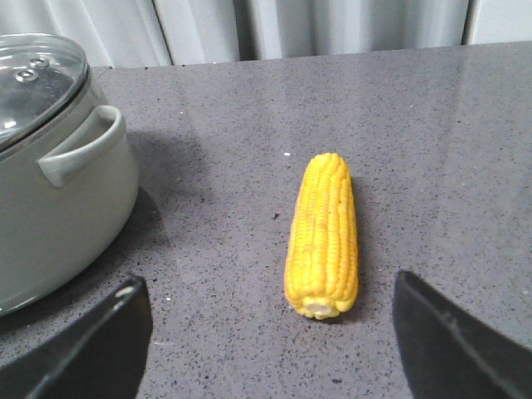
**What horizontal direction, left or right, takes the corn to the pot at column 69, row 172 in this picture?**
Left

**In the photo, compared with the corn, is the pot at column 69, row 172 down or up?**
Up

**Is the corn narrow enough to go between the gripper's fingers at their full opening of 8 centimeters? Yes or no?**
Yes

